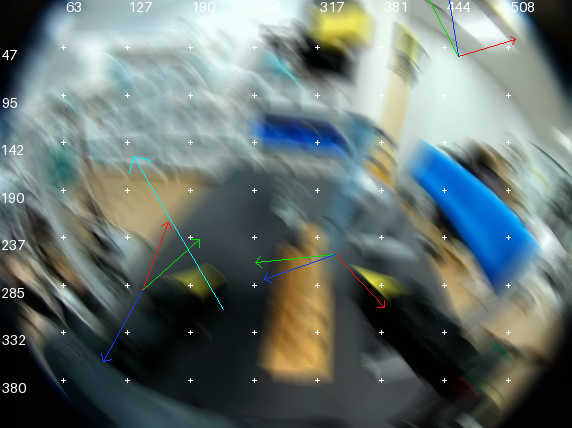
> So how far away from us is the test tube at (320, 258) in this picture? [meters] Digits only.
0.170
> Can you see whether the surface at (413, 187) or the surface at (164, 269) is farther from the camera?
surface at (413, 187)
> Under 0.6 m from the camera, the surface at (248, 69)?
Yes
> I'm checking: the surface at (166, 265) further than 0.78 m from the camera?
No
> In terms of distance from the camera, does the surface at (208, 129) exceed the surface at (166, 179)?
No
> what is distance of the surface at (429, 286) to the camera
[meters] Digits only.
0.317
